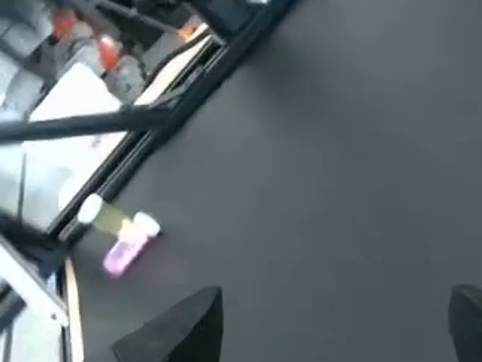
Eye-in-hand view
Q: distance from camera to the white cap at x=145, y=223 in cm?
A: about 48.0 cm
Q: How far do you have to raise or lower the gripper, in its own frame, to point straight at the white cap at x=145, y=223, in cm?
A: down by 11.5 cm
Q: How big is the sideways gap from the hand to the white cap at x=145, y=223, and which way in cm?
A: left by 15.4 cm
